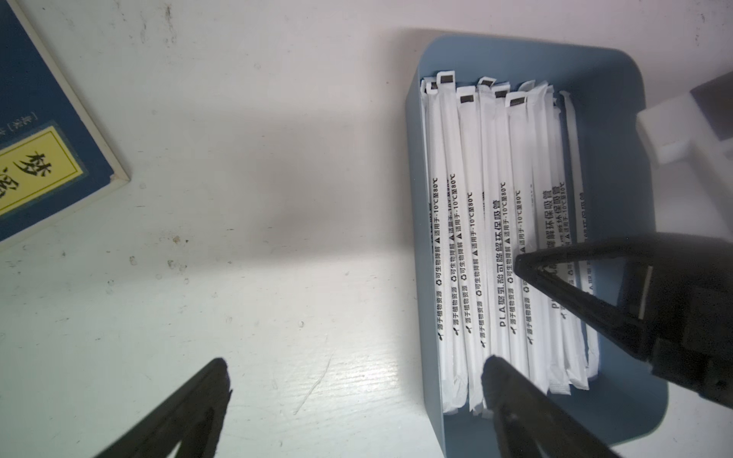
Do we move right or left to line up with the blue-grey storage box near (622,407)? right
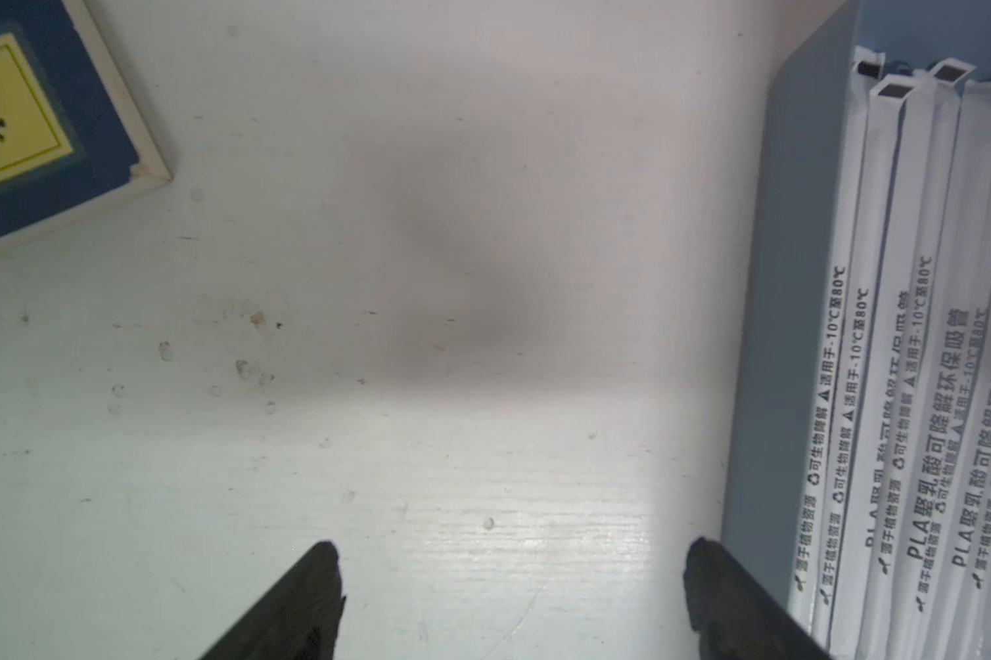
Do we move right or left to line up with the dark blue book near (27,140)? left
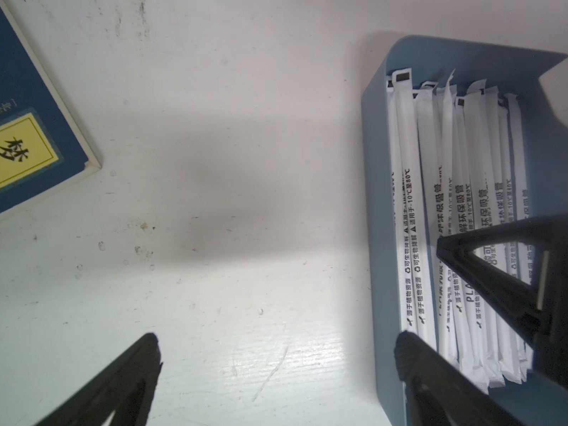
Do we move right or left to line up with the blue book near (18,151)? left
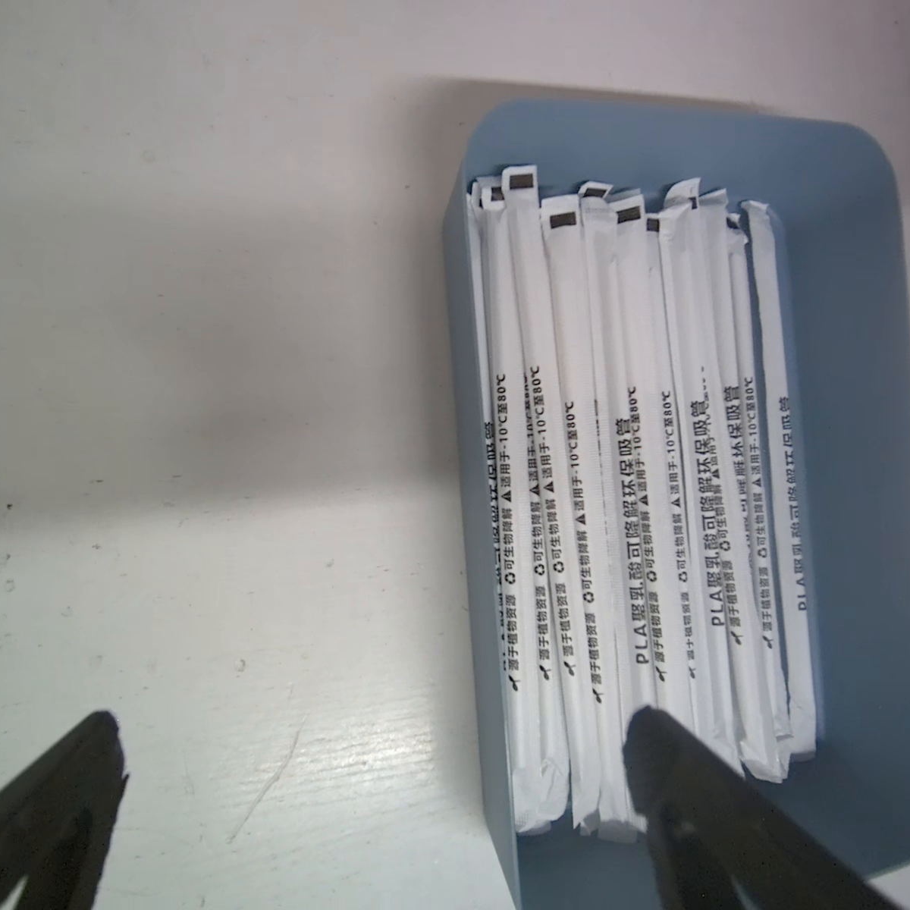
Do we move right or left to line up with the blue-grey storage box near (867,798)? right
